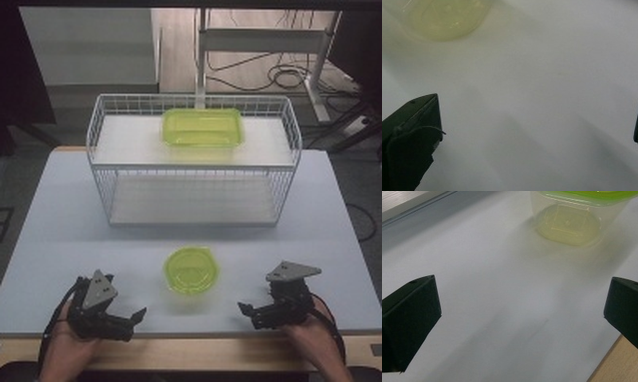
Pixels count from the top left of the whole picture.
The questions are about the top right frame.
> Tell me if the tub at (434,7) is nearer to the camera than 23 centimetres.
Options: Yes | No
Yes
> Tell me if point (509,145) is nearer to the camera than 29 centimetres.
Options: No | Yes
Yes
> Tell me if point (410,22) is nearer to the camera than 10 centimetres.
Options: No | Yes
No
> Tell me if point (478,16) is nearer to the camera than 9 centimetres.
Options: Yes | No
No
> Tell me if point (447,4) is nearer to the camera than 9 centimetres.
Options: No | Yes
No
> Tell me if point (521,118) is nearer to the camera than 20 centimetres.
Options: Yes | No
Yes
